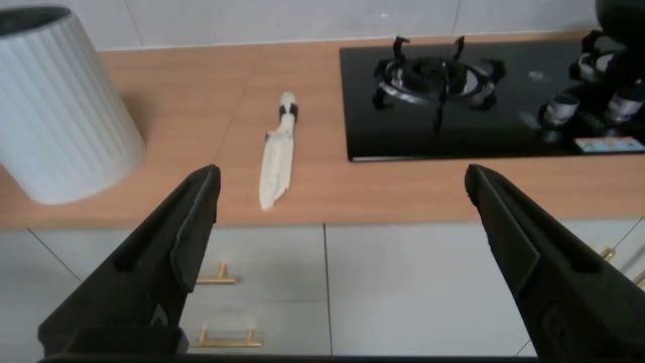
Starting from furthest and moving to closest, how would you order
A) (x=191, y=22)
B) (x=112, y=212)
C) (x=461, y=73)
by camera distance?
(x=191, y=22)
(x=461, y=73)
(x=112, y=212)

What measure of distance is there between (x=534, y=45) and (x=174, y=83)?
0.675m

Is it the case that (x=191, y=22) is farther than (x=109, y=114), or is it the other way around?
(x=191, y=22)

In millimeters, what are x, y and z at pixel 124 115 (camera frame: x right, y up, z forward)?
(-266, 90, 444)

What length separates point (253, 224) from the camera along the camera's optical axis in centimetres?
38.7

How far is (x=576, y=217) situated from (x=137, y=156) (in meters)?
0.547

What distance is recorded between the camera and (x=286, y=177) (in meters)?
0.392

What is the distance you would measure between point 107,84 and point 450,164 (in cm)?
44.3

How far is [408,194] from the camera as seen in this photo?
0.378 metres

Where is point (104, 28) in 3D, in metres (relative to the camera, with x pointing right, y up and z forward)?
(-0.531, 0.376, 0.803)

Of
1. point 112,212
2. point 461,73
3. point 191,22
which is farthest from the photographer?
point 191,22

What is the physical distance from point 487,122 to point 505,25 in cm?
47.0

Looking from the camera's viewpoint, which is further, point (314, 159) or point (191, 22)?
point (191, 22)

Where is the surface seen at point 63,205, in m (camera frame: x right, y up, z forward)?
(-0.325, -0.030, 0.415)

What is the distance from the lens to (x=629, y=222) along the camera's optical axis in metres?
0.380

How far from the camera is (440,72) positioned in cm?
54.9

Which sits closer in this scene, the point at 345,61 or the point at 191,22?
the point at 345,61

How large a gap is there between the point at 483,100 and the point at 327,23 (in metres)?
0.450

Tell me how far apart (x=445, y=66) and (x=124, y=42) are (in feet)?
2.514

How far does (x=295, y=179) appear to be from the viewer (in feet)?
1.323

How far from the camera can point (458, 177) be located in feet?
1.291

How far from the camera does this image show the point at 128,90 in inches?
21.55

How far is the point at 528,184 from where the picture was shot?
0.392m
